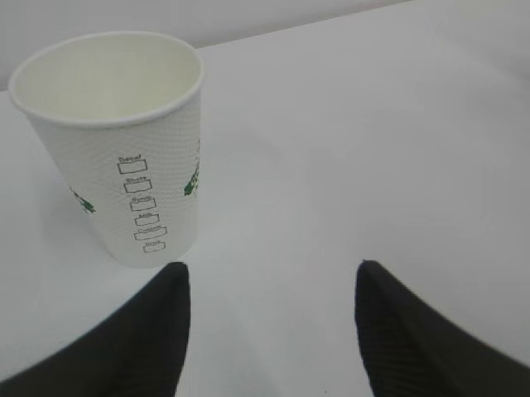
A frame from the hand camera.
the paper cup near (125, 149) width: 0.079 m.
